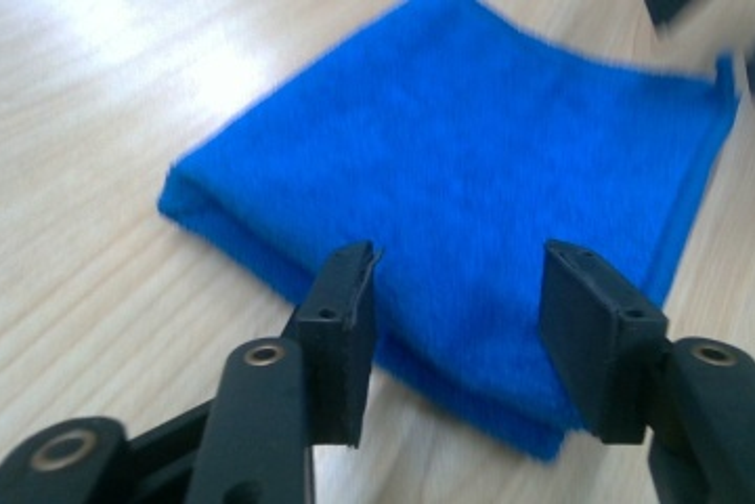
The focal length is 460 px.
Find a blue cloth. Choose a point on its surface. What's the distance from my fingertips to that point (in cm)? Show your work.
Where the fingertips would meet: at (450, 282), depth ≈ 11.4 cm
Blue cloth: at (458, 143), depth ≈ 16.4 cm
Ahead = object depth − fingertip depth = 16.4 − 11.4 = 5.0 cm
Right of the fingertips ≈ 0.7 cm
Down from the fingertips ≈ -4.6 cm
Distance = √(ahead² + right² + down²) = √(5.0² + 0.7² + (-4.6)²) = 6.8 cm
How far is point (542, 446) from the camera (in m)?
0.116
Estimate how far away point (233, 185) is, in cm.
13.8
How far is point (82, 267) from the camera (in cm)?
15.0
